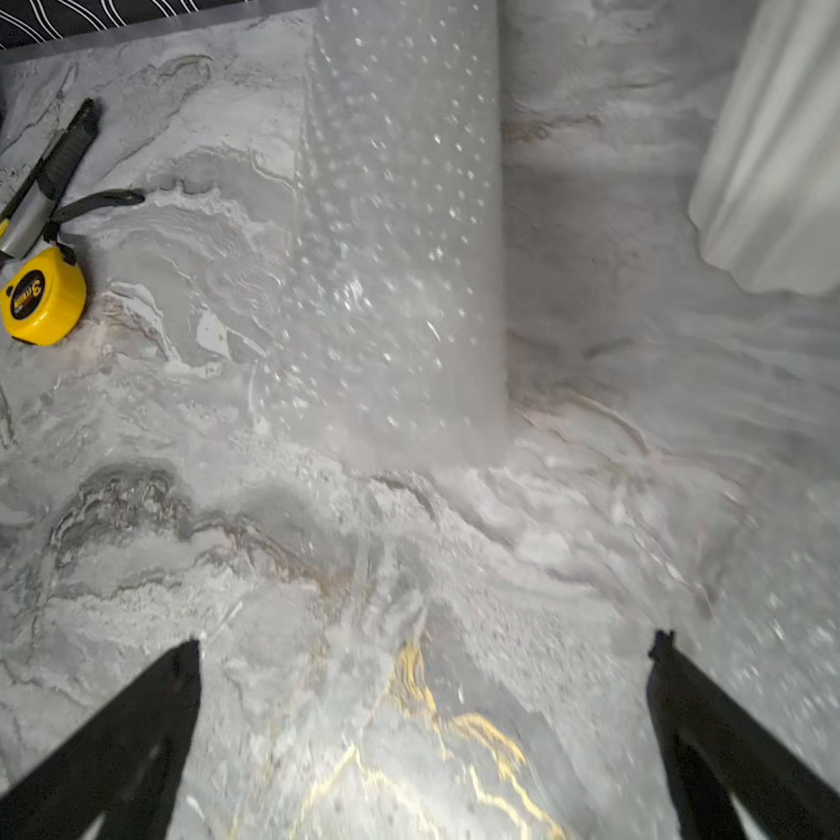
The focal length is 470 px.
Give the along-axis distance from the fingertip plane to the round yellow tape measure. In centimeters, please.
24.6 cm
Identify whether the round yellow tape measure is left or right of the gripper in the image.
left
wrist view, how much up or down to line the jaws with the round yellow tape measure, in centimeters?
1.0 cm up
